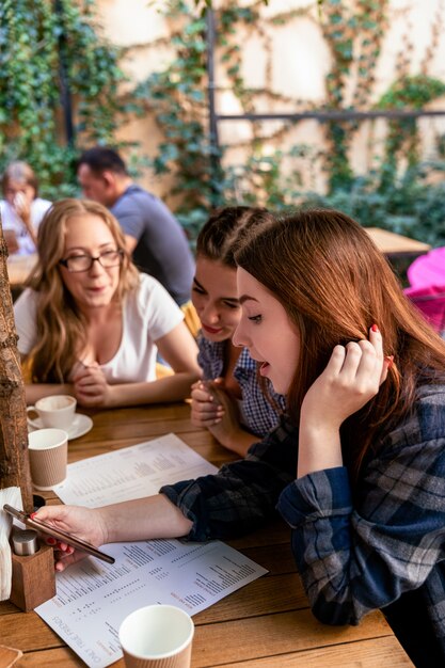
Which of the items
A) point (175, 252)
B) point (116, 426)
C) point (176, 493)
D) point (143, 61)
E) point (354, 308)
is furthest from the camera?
point (143, 61)

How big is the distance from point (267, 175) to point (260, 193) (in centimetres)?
18

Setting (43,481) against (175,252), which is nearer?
(43,481)

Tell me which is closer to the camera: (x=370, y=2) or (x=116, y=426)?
(x=116, y=426)

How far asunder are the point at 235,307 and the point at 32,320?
30.8 inches

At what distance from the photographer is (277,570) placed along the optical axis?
1.06 meters

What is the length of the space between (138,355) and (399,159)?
199 inches

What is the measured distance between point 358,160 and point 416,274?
3.84 meters

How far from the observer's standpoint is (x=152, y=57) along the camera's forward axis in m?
5.63

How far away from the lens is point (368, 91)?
6172 mm

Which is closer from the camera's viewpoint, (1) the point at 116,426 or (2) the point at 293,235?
(2) the point at 293,235

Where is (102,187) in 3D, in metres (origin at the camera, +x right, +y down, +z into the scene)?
(-0.70, -0.86, 3.75)

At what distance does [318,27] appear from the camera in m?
5.88

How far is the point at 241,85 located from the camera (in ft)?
19.0

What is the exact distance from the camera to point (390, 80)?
6.20 m

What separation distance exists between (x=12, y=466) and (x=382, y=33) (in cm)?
615

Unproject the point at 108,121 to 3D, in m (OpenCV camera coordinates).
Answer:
(-1.00, -1.86, 5.60)

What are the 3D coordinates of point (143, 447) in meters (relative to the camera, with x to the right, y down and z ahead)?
(-0.19, 0.27, 1.55)

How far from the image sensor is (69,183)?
5594 mm

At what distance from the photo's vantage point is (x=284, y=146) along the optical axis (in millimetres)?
6047

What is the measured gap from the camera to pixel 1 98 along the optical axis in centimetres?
535

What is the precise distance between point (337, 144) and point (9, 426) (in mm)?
5677

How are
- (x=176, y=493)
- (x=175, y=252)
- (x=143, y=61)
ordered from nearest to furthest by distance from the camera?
1. (x=176, y=493)
2. (x=175, y=252)
3. (x=143, y=61)
